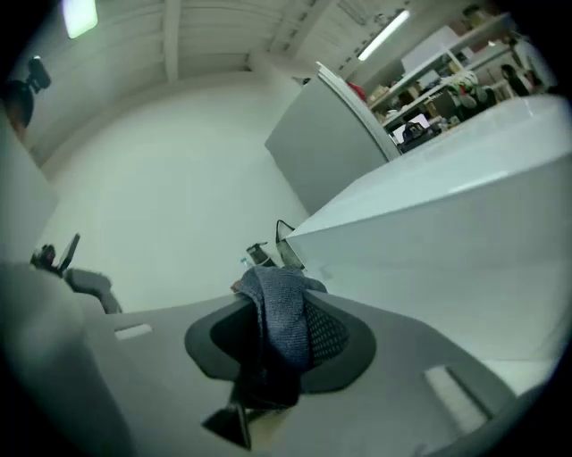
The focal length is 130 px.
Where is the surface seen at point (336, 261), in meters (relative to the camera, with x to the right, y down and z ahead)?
(0.074, 0.054, 0.185)

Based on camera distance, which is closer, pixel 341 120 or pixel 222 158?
pixel 341 120

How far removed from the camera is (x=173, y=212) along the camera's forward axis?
613 millimetres

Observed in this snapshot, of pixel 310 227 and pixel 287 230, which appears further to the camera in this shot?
pixel 287 230

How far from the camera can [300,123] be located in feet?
1.881

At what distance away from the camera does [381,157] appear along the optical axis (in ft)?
1.407

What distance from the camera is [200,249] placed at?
25.19 inches

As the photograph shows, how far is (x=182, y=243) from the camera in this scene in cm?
60.8

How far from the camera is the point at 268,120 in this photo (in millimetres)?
974

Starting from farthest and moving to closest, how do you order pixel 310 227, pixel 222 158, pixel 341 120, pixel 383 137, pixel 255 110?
pixel 255 110 > pixel 222 158 > pixel 341 120 > pixel 383 137 > pixel 310 227

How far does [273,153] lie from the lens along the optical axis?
0.779 metres

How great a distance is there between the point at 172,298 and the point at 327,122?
113.4 cm

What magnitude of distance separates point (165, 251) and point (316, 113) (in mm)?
1003

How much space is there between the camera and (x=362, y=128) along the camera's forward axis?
41.9 centimetres

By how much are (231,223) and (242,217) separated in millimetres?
71

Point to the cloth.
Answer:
(281, 317)

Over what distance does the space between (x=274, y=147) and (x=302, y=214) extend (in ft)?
1.534

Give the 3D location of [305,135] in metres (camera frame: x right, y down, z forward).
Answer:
(0.097, -0.447, 0.593)
